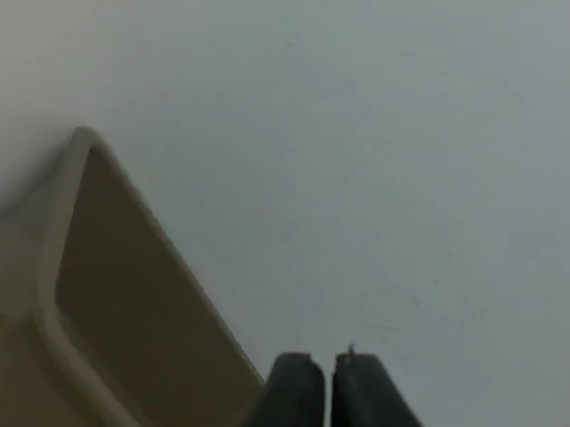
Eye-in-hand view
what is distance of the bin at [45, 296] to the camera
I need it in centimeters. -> 41.2 cm
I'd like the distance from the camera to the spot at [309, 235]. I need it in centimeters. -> 64.4 cm
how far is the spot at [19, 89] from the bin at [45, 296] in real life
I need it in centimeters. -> 21.0 cm
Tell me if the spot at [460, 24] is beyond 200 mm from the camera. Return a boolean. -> true
